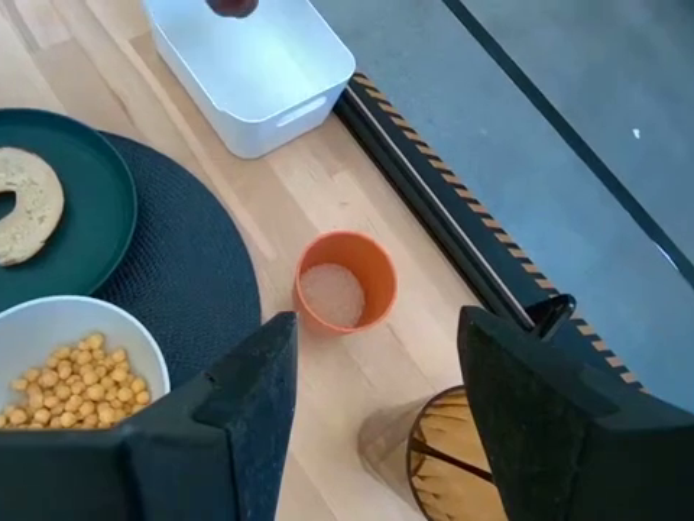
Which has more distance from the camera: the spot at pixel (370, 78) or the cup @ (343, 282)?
The spot at pixel (370, 78) is the farther one.
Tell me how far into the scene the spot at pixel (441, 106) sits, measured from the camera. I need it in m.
It's about 1.634 m away.
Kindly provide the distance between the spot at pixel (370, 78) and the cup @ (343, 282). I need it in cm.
I'd say 130.7 cm.
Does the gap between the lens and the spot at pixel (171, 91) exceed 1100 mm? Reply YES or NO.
NO
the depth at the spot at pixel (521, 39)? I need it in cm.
The camera is 184.1 cm from the spot at pixel (521, 39).
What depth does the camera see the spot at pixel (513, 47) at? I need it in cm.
Roughly 182.1 cm.
